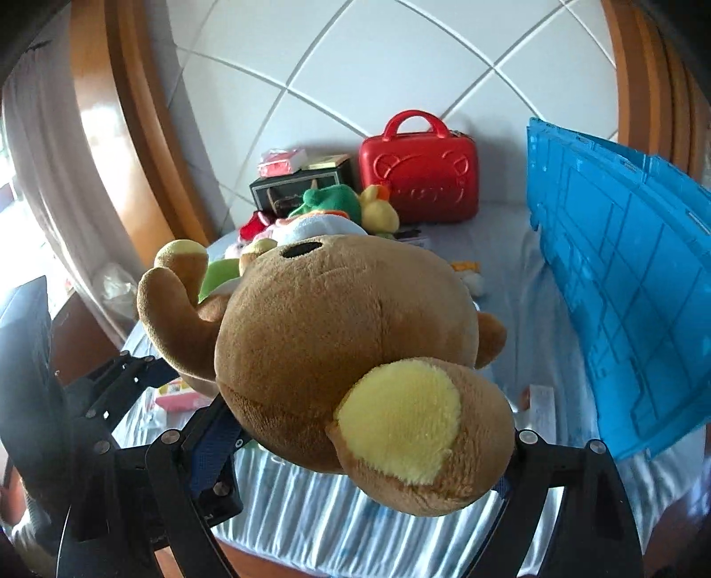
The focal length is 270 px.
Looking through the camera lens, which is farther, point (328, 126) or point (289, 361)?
point (328, 126)

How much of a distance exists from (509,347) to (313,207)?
0.426 metres

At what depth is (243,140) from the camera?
662 millimetres

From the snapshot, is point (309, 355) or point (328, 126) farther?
point (328, 126)

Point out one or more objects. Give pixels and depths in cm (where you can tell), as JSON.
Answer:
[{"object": "blue crate", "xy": [622, 285]}, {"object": "big brown teddy bear", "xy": [338, 356], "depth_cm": 7.5}, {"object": "table", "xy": [511, 249], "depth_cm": 56.1}]

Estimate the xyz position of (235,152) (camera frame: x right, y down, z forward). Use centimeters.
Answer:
(-37.0, -46.4, 68.7)

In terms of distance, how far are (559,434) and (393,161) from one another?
61.5 cm

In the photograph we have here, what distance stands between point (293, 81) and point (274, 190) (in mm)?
329

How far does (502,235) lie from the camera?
60.9 centimetres

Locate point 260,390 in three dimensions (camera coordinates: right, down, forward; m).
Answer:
(-0.028, 0.026, 0.074)

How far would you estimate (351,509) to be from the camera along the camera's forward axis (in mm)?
260

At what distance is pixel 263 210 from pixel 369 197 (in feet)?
1.007

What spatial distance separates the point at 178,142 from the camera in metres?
0.663

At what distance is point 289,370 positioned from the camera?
75 millimetres

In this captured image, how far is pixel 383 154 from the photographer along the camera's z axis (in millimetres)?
559

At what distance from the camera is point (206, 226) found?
0.869 m

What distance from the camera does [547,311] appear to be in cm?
40.9
